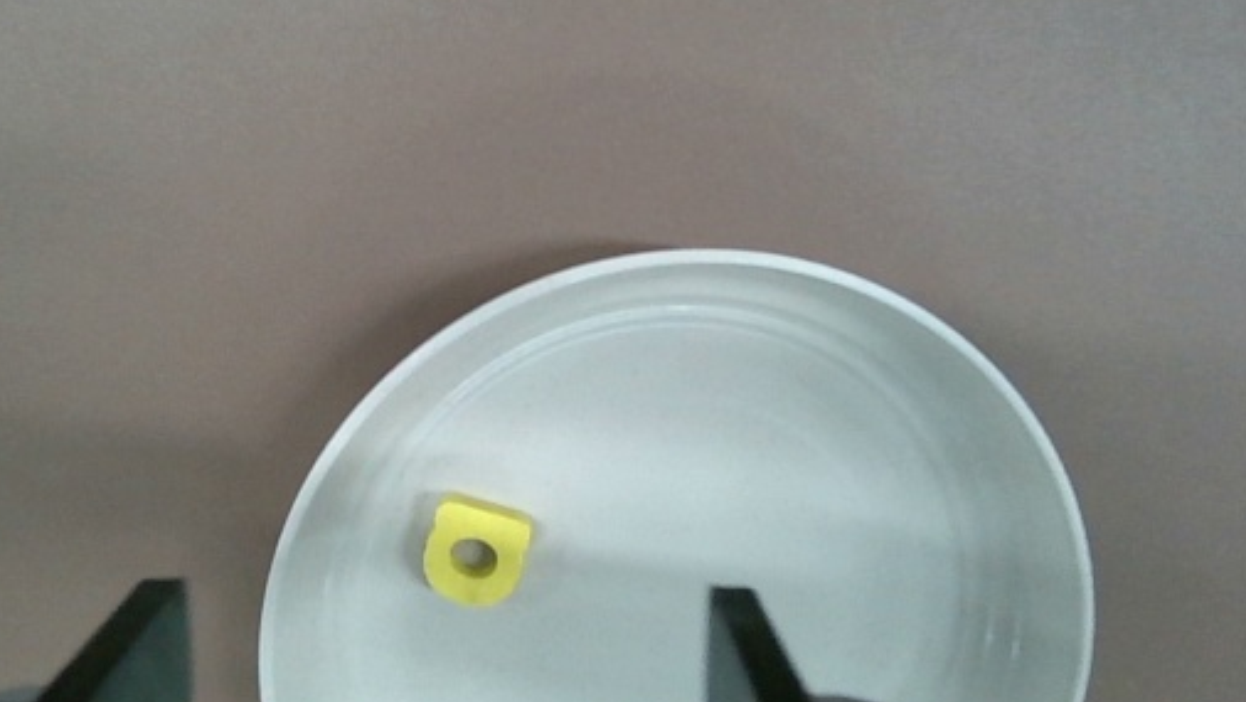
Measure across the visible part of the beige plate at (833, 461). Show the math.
Physical span ≈ 18.8 cm
Edge pixels: (260, 645), (1058, 457)
Span in pixels = √((1058 − 260)² + (645 − 457)²) = 820 px
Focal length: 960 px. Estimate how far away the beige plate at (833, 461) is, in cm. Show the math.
Distance = focal length × physical span ÷ span in pixels = 960 × 18.8 ÷ 820 = 22.0 cm
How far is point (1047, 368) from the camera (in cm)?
24.2
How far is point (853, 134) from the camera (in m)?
0.231
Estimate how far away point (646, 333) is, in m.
0.228
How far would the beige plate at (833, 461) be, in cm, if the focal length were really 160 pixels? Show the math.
Distance = focal length × physical span ÷ span in pixels = 160 × 18.8 ÷ 820 = 3.7 cm
